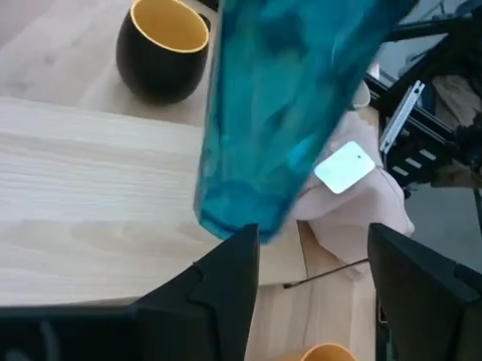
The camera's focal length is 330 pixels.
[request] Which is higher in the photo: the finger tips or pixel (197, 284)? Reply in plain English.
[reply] The finger tips are higher in the photo.
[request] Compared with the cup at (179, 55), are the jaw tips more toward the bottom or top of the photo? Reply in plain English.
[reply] The jaw tips are nearer the bottom of the photo than the cup at (179, 55).
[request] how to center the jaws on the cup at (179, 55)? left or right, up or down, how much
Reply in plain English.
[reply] 5.1 inches to the left and 2.6 inches up to line up with the cup at (179, 55).
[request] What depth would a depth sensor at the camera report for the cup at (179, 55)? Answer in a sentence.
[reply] It's roughly 14.2 inches from the lens.
